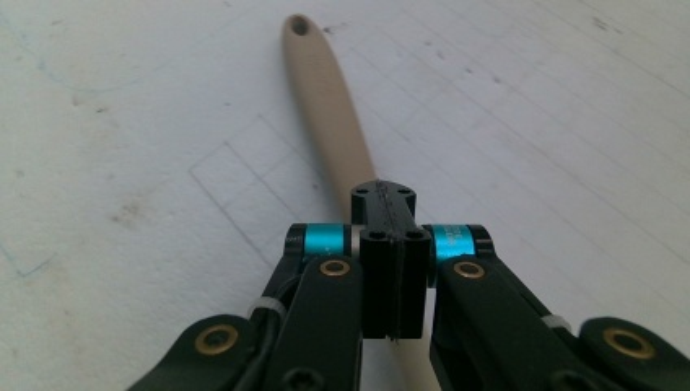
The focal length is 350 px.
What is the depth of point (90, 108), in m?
0.163
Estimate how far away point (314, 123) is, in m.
0.155
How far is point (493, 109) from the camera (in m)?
0.166
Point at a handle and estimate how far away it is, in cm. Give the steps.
Location: (329, 105)
Edge pixels: (306, 123), (353, 106)
Apparent size = √((353 − 306)² + (123 − 106)²) = 50 px
True size ≈ 2.3 cm
Distance from the camera = focal length × true size / apparent size = 350 × 2.3 / 50 = 16.1 cm
